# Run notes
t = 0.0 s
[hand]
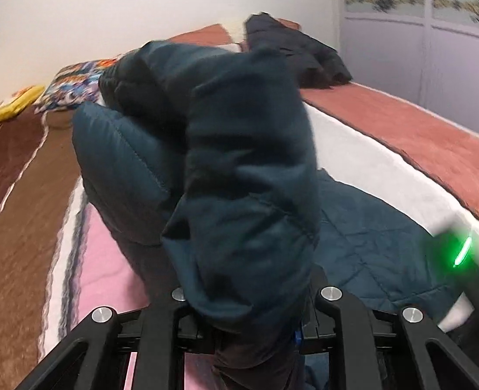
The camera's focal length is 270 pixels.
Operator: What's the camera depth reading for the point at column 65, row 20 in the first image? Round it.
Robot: about 106cm
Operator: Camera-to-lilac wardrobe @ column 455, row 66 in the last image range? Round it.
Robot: about 98cm
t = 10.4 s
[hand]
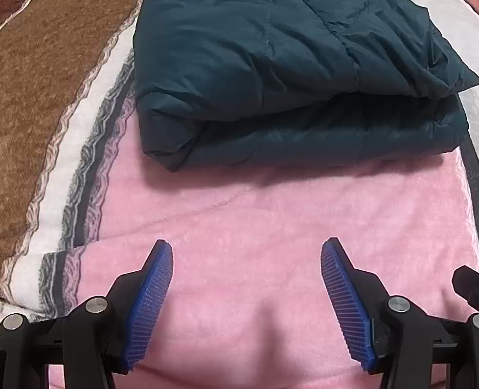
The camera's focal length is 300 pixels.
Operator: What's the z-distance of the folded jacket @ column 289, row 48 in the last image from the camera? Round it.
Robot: about 15cm
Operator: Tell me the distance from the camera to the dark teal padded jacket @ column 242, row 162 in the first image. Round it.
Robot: about 7cm
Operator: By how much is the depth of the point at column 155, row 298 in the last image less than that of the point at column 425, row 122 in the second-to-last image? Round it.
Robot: 57cm
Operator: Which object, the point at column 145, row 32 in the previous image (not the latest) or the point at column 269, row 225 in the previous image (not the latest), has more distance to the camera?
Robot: the point at column 145, row 32 in the previous image (not the latest)
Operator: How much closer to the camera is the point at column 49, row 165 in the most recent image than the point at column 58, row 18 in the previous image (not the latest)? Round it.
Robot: 81cm
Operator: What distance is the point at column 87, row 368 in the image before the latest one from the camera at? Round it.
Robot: about 5cm
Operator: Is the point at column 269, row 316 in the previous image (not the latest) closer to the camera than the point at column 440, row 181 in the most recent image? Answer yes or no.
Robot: yes
